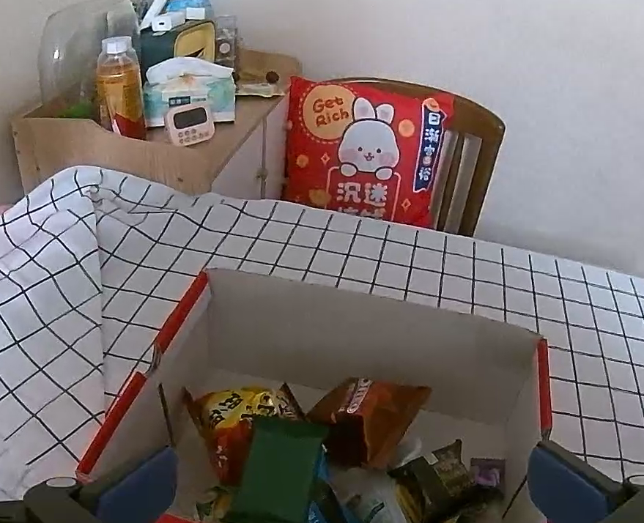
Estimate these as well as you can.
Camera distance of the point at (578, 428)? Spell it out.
forty-five centimetres
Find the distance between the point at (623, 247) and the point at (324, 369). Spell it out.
one hundred sixteen centimetres
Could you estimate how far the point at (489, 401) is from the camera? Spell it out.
forty-four centimetres
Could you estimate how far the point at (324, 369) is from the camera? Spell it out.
forty-six centimetres
